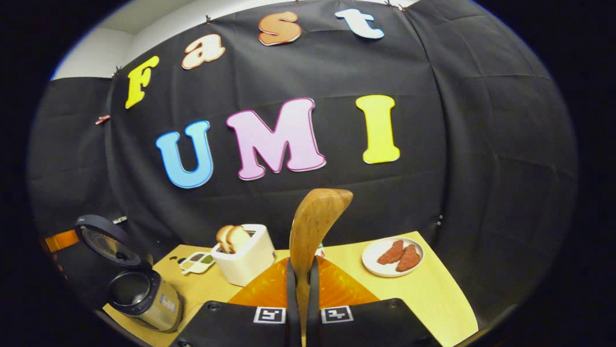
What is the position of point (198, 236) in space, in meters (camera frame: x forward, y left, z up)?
(0.782, 0.556, -0.369)

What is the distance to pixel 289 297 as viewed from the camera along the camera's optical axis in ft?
0.259

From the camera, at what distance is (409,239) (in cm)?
54.2

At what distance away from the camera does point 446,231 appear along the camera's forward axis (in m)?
0.726

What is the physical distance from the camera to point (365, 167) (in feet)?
2.383

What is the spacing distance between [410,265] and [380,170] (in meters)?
0.440

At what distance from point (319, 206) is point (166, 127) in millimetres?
916

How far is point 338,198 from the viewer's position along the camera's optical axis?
0.356ft

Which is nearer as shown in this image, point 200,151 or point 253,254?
point 253,254

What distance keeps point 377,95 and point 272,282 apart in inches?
31.06

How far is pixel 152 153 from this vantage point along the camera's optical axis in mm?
664

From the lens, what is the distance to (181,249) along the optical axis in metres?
0.722

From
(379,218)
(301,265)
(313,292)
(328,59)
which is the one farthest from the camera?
(379,218)

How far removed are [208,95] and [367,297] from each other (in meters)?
0.888

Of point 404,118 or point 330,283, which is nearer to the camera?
point 330,283

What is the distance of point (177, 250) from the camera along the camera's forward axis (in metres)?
0.702

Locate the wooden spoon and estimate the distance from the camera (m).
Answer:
[312,224], 0.108 m

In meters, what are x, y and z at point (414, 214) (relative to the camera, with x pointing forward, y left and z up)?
(0.770, -0.510, -0.222)
